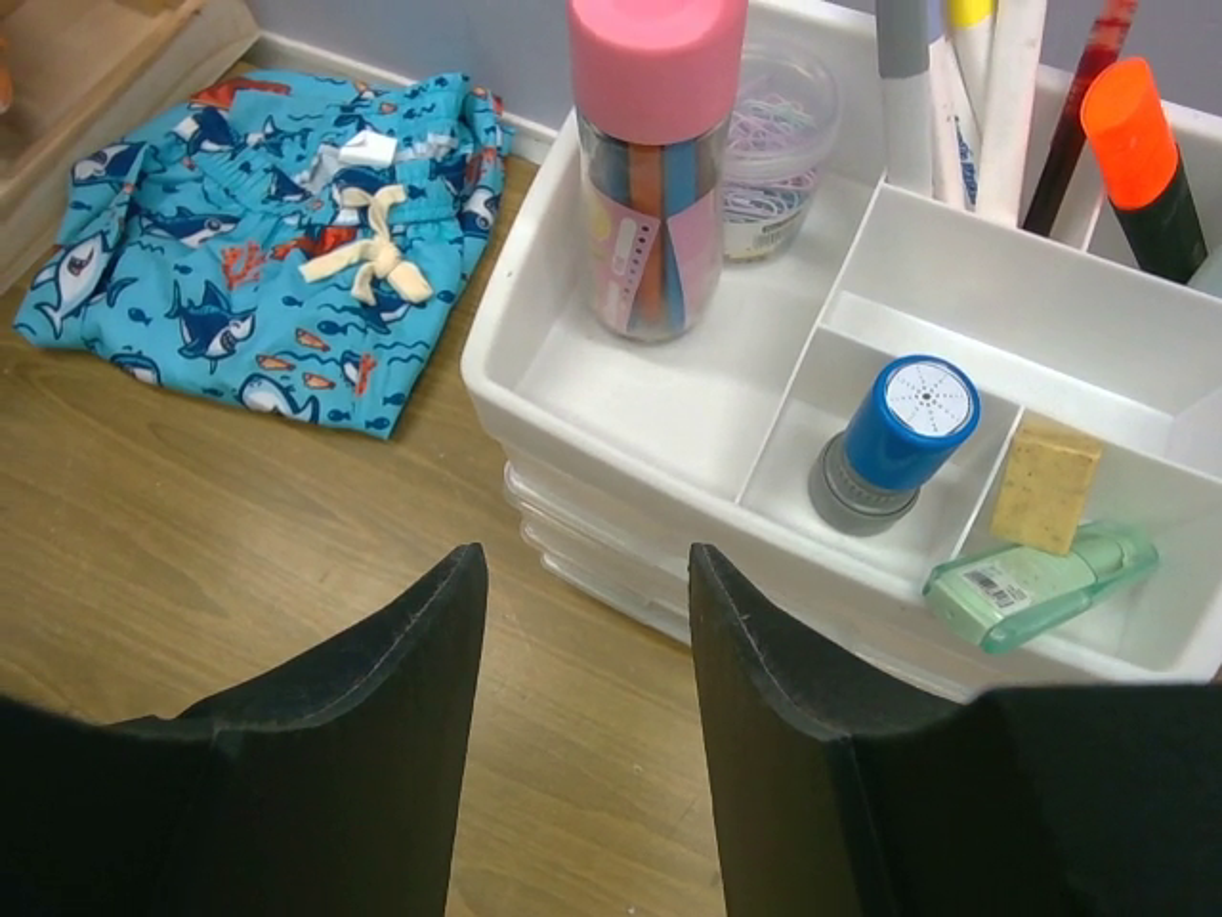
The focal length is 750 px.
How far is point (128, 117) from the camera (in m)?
0.57
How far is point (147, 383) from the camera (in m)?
0.49
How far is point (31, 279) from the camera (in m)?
0.55
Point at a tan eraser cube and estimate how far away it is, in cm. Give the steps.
Position in the image: (1054, 457)
Opposite edges: (1027, 545), (1063, 426)
Apparent span = sqrt((1063 - 1027)**2 + (545 - 426)**2) = 124 px
Real span ~ 3.5 cm
Distance = focal length * real span / apparent span = 750 * 3.5 / 124 = 21.2 cm
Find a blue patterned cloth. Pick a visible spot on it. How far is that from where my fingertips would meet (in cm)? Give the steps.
Where the fingertips would meet: pixel (585, 561), depth ~ 14.9 cm
Blue patterned cloth: pixel (197, 218), depth ~ 53.4 cm
Ahead = object depth - fingertip depth = 53.4 - 14.9 = 38.5 cm
Right of the fingertips ~ -29.5 cm
Down from the fingertips ~ -19.5 cm
Distance = sqrt(ahead**2 + right**2 + down**2) = sqrt(38.5**2 + (-29.5)**2 + (-19.5)**2) = 52.3 cm
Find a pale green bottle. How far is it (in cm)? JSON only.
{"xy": [1003, 597], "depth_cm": 19.6}
